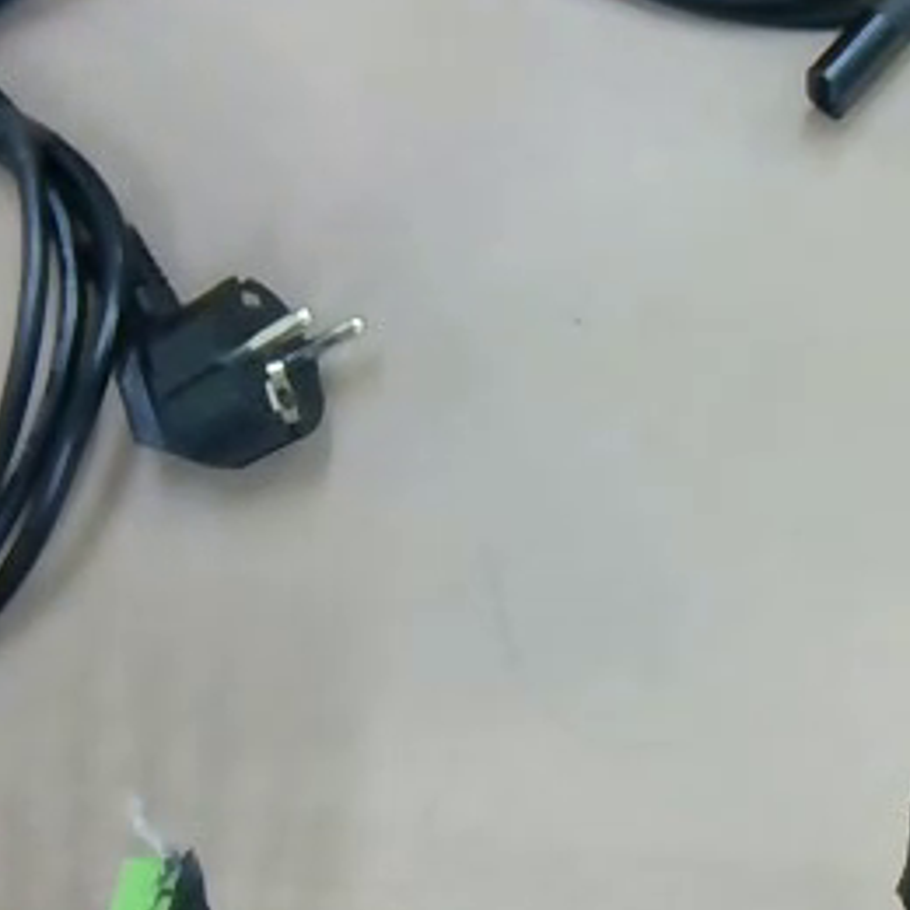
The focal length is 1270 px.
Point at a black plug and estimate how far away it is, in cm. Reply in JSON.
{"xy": [218, 376], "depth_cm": 25.3}
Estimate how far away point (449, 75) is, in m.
0.278
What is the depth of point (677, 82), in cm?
27.6
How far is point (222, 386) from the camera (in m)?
0.253
